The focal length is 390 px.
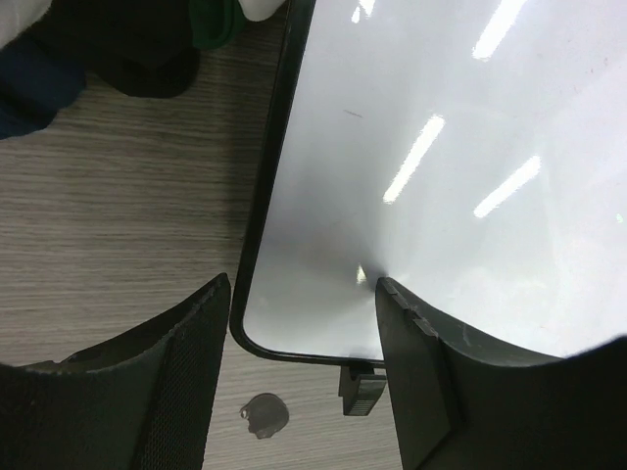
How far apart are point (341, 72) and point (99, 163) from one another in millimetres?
127

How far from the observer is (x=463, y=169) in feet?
0.43

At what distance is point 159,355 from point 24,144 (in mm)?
149

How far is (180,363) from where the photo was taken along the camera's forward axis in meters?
0.09

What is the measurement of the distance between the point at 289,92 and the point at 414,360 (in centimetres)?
8.5

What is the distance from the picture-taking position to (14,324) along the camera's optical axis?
0.18 metres

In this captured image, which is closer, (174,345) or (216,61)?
(174,345)

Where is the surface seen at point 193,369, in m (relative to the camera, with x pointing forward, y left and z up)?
(0.100, 0.032, -0.035)

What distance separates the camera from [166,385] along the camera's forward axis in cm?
8.1

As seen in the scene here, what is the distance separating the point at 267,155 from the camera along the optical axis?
0.13 m

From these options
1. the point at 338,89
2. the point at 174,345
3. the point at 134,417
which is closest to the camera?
the point at 134,417

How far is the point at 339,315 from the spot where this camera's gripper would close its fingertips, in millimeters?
24

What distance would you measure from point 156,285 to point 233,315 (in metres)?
0.06

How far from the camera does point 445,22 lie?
0.356 ft

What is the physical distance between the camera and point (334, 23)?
108 mm

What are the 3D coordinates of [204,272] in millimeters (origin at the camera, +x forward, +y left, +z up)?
(201, 58, -19)

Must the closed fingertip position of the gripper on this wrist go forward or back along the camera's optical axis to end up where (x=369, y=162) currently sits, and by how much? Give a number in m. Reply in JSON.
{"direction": "back", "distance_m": 0.020}

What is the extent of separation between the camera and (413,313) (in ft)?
0.34

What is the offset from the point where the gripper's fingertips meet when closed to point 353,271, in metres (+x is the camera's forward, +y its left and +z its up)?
(0.002, -0.019, 0.005)

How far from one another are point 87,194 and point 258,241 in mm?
97

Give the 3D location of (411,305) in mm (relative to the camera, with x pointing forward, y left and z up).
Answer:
(111, -28, -20)

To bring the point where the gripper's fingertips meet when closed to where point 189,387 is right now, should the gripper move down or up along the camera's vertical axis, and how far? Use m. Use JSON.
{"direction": "down", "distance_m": 0.020}

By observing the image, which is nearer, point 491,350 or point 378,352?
point 491,350

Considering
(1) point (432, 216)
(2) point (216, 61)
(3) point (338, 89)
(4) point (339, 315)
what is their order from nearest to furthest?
(3) point (338, 89) → (1) point (432, 216) → (4) point (339, 315) → (2) point (216, 61)

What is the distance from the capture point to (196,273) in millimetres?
200

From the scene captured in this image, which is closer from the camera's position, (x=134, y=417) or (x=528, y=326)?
(x=134, y=417)

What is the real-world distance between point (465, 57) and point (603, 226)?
8.8cm
